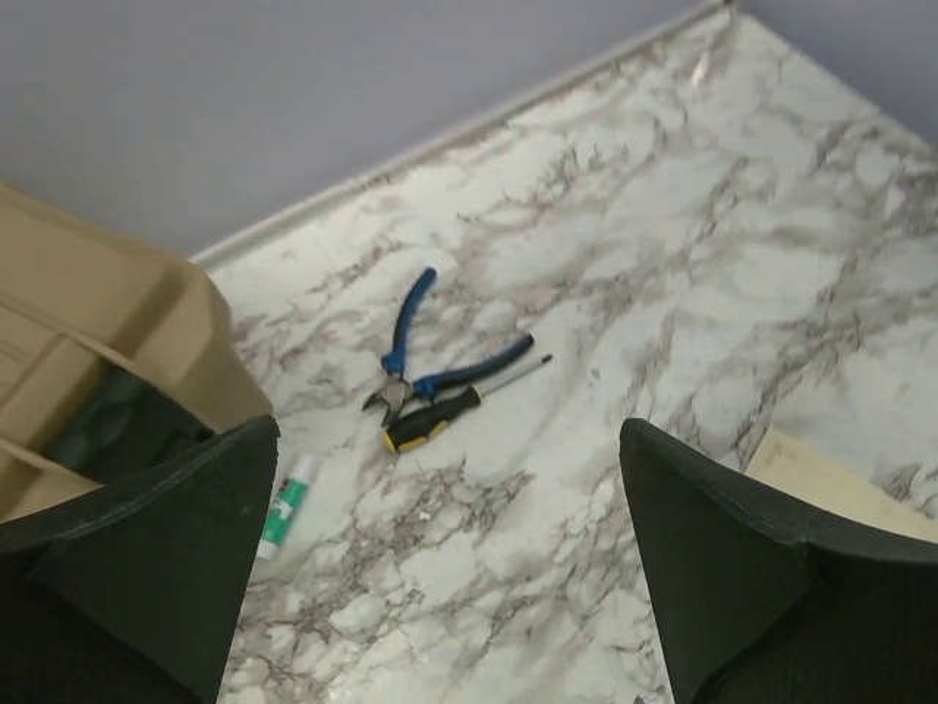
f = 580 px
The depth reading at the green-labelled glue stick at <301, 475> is 44.2 cm.
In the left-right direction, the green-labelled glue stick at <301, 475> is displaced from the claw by 12.6 cm left.
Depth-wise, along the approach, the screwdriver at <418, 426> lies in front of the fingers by 16.9 cm.
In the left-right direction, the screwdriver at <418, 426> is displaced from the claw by 3.7 cm left.
